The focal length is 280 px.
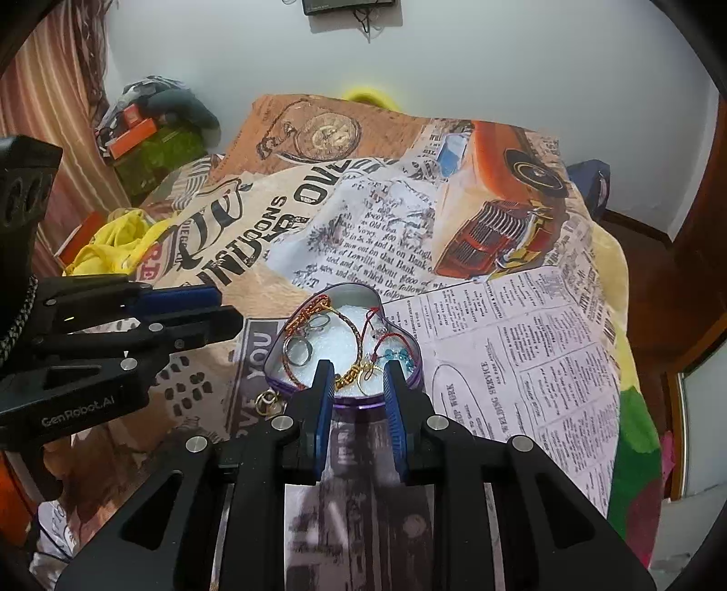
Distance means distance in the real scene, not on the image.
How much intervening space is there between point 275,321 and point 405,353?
118 millimetres

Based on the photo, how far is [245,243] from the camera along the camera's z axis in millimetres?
268

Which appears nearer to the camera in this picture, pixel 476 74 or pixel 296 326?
pixel 296 326

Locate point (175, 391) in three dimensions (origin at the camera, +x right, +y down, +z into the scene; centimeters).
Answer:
(-13.3, 6.7, 17.0)

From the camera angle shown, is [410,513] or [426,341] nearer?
[410,513]

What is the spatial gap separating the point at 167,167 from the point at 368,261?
128.5 centimetres

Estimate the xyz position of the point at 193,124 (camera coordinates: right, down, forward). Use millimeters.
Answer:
(-947, -1037, 1215)

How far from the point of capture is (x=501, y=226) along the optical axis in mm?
270

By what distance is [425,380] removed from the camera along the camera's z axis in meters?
0.188

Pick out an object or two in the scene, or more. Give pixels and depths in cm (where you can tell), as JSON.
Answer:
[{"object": "thin gold ring", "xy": [366, 380]}, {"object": "gold earring", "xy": [266, 403], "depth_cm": 18.6}, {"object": "blanket", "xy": [523, 364], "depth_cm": 18.0}, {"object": "silver ring", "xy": [299, 353]}, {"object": "heart-shaped tin", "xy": [411, 364], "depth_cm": 16.9}, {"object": "braided bracelet", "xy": [307, 314]}]

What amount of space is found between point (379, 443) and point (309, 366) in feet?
0.225

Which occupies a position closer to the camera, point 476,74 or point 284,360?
point 284,360

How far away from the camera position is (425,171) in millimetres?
410

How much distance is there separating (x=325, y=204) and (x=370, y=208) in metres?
0.049

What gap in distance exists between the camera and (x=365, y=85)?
1.021 metres

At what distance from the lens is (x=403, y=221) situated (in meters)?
0.273

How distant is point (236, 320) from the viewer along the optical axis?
0.451 feet

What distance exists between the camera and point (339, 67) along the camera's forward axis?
962mm
